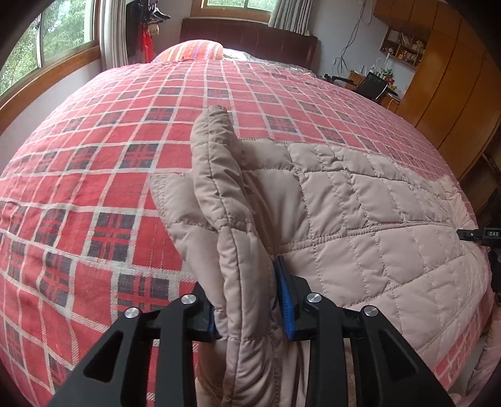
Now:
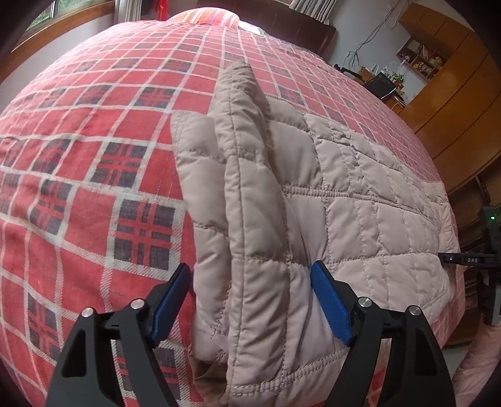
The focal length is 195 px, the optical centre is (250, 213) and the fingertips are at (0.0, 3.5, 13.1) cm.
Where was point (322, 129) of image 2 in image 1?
[309, 159]
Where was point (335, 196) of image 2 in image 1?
[326, 241]
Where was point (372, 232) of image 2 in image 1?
[376, 268]
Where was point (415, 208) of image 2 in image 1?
[424, 219]
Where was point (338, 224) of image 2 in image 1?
[333, 271]
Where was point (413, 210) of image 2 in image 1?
[423, 222]
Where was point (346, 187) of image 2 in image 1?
[339, 227]
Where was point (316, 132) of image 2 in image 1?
[302, 165]
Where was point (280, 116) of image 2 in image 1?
[257, 162]
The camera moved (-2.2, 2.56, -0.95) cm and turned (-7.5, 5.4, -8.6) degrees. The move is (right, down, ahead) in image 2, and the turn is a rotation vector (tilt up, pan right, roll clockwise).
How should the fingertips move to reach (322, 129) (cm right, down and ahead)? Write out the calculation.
In image 1: (309, 159)
Lens distortion: too large to triangulate
Depth ~ 18.2 cm
Right of the camera ~ 7.6 cm
Down from the camera ~ -8.9 cm
From the fingertips = (right, down, depth) - fingertips = (7.6, -8.9, 18.2) - (0.0, 3.5, 13.1) = (7.6, -12.4, 5.1) cm
Between the fingers? no
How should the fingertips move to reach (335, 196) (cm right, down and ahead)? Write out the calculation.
In image 1: (326, 241)
Lens distortion: too large to triangulate
Depth ~ 15.4 cm
Right of the camera ~ 7.2 cm
Down from the camera ~ -1.4 cm
From the fingertips = (right, down, depth) - fingertips = (7.2, -1.4, 15.4) - (0.0, 3.5, 13.1) = (7.2, -4.9, 2.3) cm
Between the fingers? no
